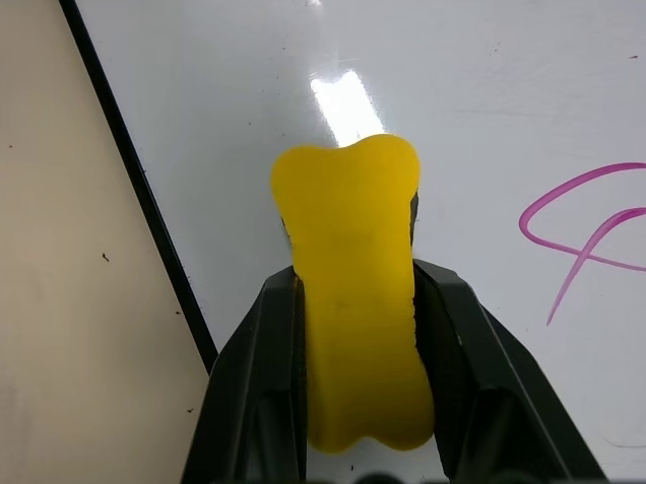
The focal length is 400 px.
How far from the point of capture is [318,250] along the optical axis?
0.274 feet

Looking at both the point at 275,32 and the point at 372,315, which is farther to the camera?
the point at 275,32

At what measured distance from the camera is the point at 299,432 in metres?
0.07

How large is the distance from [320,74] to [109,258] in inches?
3.43

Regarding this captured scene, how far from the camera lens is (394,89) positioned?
0.13 m

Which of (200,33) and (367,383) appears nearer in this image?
(367,383)

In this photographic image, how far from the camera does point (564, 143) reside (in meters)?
0.12

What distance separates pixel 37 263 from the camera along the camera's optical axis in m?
0.12

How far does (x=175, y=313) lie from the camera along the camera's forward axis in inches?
4.60

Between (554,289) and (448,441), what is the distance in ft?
0.23

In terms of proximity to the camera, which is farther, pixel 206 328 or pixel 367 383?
pixel 206 328

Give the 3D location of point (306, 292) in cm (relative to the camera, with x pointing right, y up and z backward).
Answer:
(-0.3, -1.0, -8.1)

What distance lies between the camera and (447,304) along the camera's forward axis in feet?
0.24

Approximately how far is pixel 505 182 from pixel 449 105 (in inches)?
1.16

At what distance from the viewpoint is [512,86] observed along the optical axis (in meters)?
0.13

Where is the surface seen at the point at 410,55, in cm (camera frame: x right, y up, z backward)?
(2.8, 5.9, -12.7)

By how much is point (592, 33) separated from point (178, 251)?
0.480 ft

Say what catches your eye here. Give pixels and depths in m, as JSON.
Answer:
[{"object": "yellow bone-shaped eraser", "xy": [354, 304], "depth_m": 0.079}]
